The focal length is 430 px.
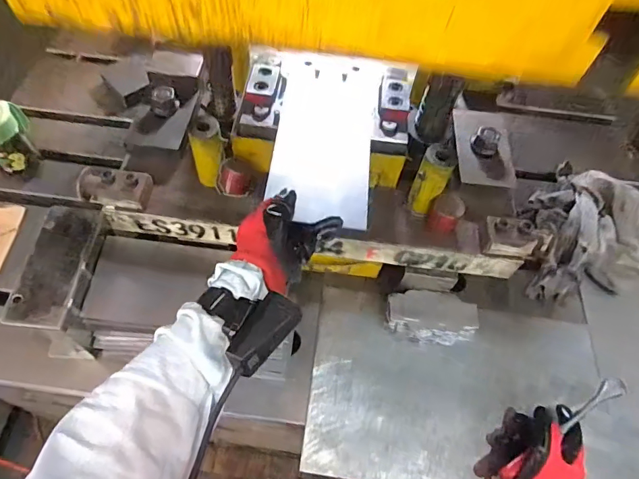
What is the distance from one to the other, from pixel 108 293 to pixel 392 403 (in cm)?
41.5

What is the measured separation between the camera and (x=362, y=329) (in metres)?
0.66

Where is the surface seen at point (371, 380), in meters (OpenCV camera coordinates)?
(0.074, 0.202, 0.617)

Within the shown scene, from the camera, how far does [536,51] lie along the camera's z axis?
198 millimetres

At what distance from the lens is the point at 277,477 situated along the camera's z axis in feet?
3.93

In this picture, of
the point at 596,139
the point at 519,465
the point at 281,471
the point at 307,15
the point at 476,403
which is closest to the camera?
the point at 307,15

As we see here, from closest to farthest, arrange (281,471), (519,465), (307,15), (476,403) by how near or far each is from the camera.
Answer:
(307,15) → (519,465) → (476,403) → (281,471)

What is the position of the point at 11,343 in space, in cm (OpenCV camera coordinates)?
(-48.5, 16.3, 65.9)

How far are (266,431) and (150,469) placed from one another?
3.307 feet

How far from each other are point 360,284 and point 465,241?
0.17m

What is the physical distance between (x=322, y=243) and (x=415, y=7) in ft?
1.39

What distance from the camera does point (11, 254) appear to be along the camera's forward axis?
68.2 cm

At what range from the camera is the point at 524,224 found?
0.56 meters

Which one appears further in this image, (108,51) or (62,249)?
(108,51)

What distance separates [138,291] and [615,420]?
68.6 centimetres

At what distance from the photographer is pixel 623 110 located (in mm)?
936

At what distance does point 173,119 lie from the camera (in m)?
0.64

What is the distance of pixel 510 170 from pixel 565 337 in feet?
0.92

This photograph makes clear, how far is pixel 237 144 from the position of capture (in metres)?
0.59

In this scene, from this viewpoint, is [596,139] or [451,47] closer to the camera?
[451,47]

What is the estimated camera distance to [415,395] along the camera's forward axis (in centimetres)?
61.5

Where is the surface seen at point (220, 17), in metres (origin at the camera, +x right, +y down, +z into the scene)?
(-0.046, -0.104, 0.199)

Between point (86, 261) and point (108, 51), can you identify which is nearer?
point (86, 261)
